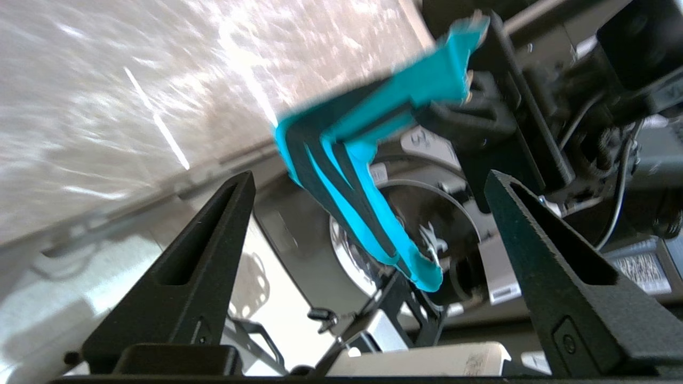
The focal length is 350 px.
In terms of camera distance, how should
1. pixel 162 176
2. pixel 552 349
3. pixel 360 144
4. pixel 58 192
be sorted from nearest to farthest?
pixel 552 349 < pixel 360 144 < pixel 58 192 < pixel 162 176

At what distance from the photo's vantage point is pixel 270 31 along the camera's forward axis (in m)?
0.424

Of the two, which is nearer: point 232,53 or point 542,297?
point 542,297

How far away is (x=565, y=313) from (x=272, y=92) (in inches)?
14.28

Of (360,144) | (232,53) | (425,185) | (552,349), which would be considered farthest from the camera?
(425,185)

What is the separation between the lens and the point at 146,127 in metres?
0.267

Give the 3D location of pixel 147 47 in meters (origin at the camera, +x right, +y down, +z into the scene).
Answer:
(-0.163, -0.127, 0.292)

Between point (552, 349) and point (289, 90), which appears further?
point (289, 90)

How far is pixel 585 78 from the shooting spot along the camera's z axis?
0.190 meters

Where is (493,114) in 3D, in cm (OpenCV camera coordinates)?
(7.7, -4.2, 17.2)

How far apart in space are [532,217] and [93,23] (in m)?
0.329

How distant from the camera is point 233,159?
32.0cm

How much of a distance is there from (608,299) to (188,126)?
0.986 feet

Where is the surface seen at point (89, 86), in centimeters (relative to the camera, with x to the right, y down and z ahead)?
(-18.0, -8.0, 24.7)

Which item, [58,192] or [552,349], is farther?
[58,192]

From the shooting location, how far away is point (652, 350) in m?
0.061

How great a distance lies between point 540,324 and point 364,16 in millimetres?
672

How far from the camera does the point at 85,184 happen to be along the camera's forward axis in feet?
0.732

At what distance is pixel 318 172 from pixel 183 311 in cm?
8.9

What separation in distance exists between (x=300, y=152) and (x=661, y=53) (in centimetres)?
17.8

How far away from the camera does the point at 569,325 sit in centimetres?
7.6

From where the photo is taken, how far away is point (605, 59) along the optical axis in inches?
7.18

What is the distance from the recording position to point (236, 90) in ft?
1.142
